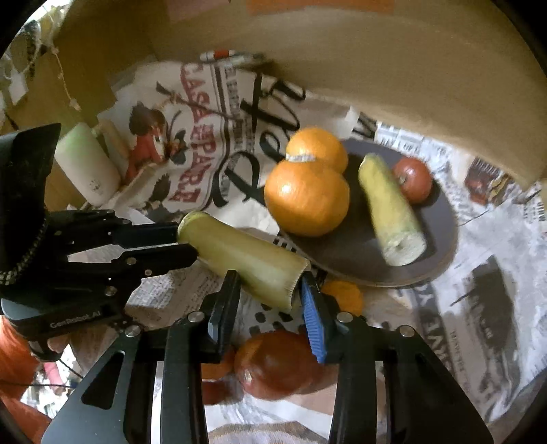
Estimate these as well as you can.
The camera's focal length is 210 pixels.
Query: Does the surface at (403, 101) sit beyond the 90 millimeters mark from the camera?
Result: yep
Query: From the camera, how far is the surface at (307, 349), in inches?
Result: It's roughly 4.1 inches from the lens.
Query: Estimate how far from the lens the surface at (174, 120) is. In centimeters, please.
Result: The surface at (174, 120) sits about 27.0 centimeters away.
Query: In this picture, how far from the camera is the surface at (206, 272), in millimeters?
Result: That's 182 millimeters.
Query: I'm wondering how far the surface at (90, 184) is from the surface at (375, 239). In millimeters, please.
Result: Somewhere around 413 millimeters.
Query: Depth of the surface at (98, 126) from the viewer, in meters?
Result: Somewhere near 0.245 meters.
